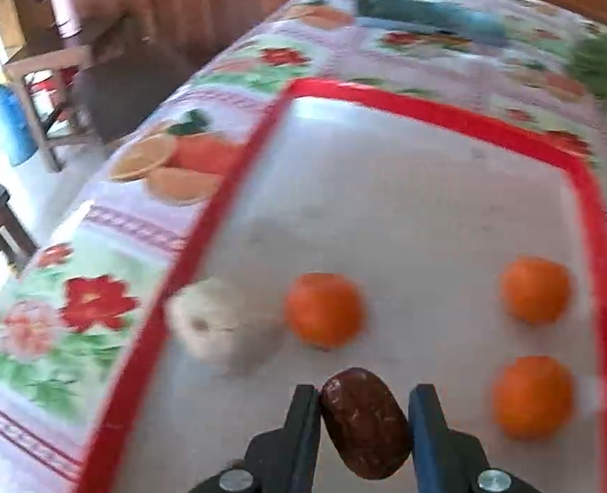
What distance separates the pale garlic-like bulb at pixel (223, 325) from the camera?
I'd estimate 15.8 cm.
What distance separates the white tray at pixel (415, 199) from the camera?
I'd estimate 24.4 cm.
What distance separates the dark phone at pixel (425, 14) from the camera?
I'd estimate 40.7 cm.
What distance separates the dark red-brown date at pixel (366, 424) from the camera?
I'd estimate 10.7 cm.
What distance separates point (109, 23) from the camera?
I'd estimate 115.3 cm.
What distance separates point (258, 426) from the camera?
I'd estimate 16.4 cm.
